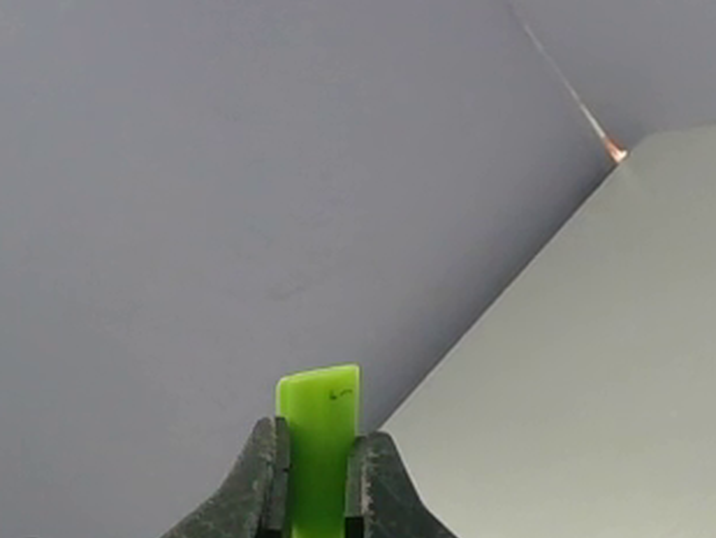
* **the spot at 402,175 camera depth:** 90.4 centimeters
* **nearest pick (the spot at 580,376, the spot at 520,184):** the spot at 580,376
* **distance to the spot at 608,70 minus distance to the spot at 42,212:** 17.0 centimeters
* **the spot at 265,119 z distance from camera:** 84.2 centimeters
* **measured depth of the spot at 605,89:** 95.2 centimeters
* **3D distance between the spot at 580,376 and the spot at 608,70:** 37.8 centimeters
